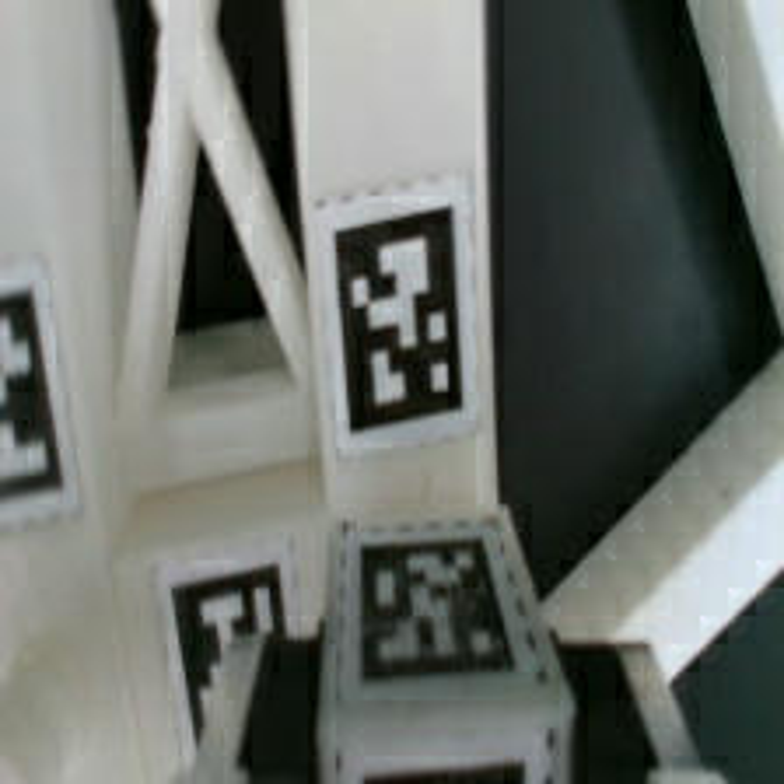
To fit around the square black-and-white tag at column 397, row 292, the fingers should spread 2.4 centimeters.
